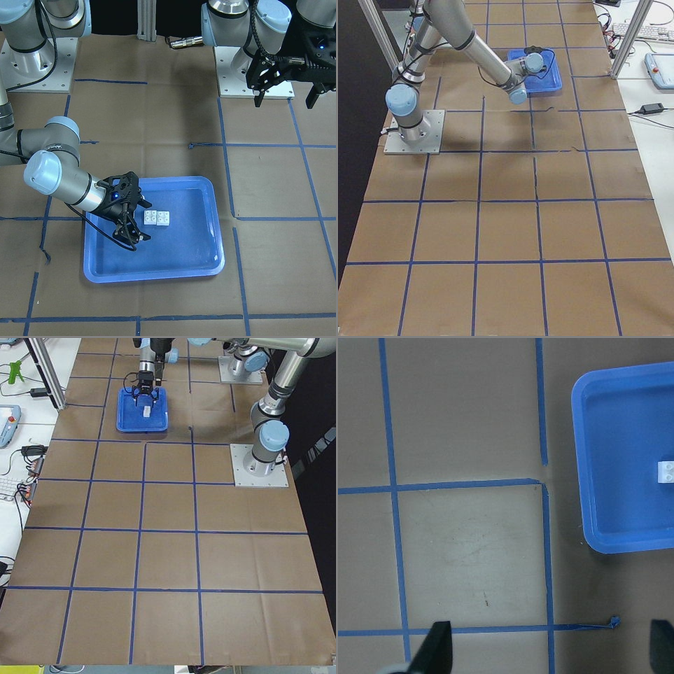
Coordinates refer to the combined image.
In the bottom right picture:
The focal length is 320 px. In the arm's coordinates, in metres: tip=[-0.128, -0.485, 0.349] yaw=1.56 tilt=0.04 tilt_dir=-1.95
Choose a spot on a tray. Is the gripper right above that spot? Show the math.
Tray: at (651, 545)
Going straight down, the gripper lands at: (544, 522)
Gap right in the picture ≈ 0.159 m
Gap up in the picture ≈ -0.030 m
Picture right, in the arm's axes = (cos(yaw), sin(yaw)) = (cos(1.56), sin(1.56)) = (0.011, 1.000)
Picture up, in the arm's axes = (-sin(yaw), cos(yaw)) = (-1.000, 0.011)
Move = gap right × picture right + gap up × picture up = 0.159 × (0.011, 1.000) + (-0.030) × (-1.000, 0.011) = (0.032, 0.159) m
Goal = tip + move = (-0.128, -0.485) + (0.032, 0.159) = (-0.096, -0.326) m
Distance to move = √(0.032² + 0.159²) = 0.162 m
Lined up (within 0.02 m)? 0.162 ≥ 0.02, so no
